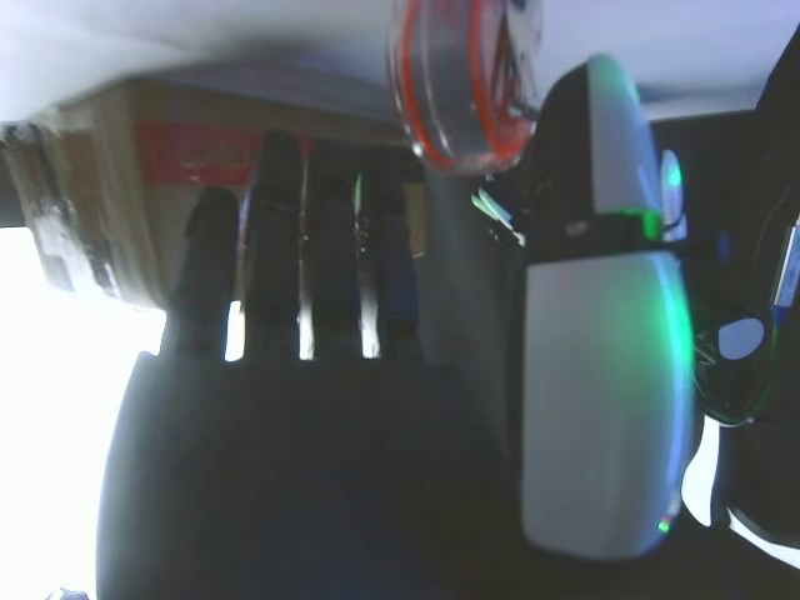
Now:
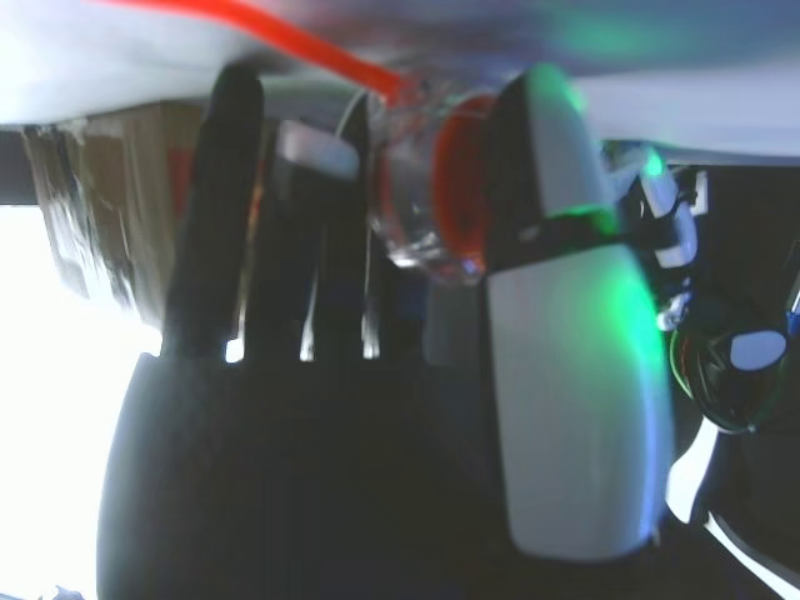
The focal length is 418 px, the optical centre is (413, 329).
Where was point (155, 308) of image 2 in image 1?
[133, 282]
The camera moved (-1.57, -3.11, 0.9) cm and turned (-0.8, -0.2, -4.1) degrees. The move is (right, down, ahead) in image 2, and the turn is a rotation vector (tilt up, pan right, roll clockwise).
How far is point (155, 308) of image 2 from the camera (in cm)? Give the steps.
In image 1: (133, 282)
Lens distortion: small
Without the rotation = (133, 282) rotated by (0.8, 0.2, 4.1) degrees = (139, 256)
Shift in y = 256 - 308 = -52 px
Pixels from centre = 256 - 329 = -73 px
Depth = (focal length · move down - pixels from centre · move ahead) / shift = (418 · (-3.11) - (-73) · 0.9) / (-52) = (-1299.98 - (-65.7)) / (-52) = -1234.28 / (-52) = 23.7 cm
